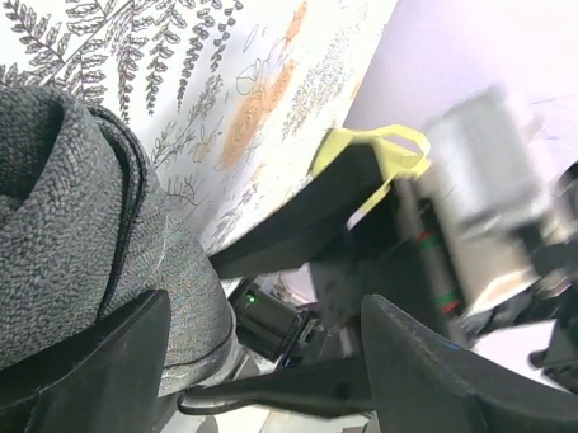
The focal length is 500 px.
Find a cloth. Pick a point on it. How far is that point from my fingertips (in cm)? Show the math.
Where the fingertips would meet: pixel (262, 302), depth ≈ 14.9 cm
Cloth: pixel (24, 221), depth ≈ 8.5 cm
Forward = object depth − fingertip depth = 8.5 − 14.9 = -6.4 cm
Right of the fingertips ≈ -4.0 cm
Down from the fingertips ≈ -2.1 cm
Straight-line distance = √(forward² + right² + down²) = √((-6.4)² + (-4.0)² + (-2.1)²) = 7.8 cm
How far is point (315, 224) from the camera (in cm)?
22.1
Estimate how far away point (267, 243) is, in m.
0.23
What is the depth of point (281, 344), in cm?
51.4
